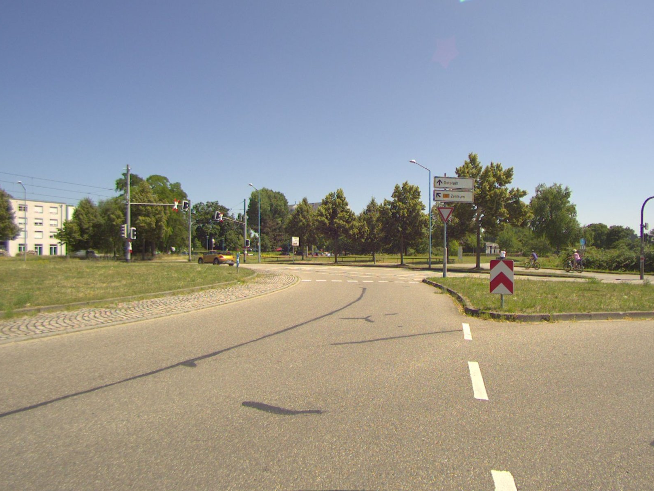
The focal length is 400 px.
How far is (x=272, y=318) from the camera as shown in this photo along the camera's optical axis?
833 centimetres

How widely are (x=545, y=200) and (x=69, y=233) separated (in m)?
68.8

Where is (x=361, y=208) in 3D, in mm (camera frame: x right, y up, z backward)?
(5033, 5294, -58933)

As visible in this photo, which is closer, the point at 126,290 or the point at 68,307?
the point at 68,307

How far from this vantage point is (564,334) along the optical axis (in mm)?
7030

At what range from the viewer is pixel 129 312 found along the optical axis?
844 cm

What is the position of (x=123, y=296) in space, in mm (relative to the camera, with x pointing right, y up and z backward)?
(-5011, -1197, -10068)

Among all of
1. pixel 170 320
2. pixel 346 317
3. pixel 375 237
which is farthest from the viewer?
pixel 375 237

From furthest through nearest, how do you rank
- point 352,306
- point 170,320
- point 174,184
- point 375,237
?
1. point 174,184
2. point 375,237
3. point 352,306
4. point 170,320

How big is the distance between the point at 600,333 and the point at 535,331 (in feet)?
3.74

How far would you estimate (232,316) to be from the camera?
8531 millimetres

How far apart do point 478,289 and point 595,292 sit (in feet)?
11.5

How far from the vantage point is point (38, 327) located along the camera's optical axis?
690cm

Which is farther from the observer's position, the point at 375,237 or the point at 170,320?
the point at 375,237

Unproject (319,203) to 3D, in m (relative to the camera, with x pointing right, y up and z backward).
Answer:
(-0.94, 5.18, -51.85)

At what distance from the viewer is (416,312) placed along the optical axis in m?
9.27

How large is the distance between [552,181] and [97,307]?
6382 centimetres

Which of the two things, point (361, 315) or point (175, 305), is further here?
point (175, 305)

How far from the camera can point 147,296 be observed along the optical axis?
34.7ft

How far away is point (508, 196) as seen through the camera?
3562 cm

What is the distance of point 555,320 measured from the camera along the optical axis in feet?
27.4

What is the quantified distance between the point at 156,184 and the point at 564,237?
6266cm

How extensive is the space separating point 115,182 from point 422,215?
50.9 metres
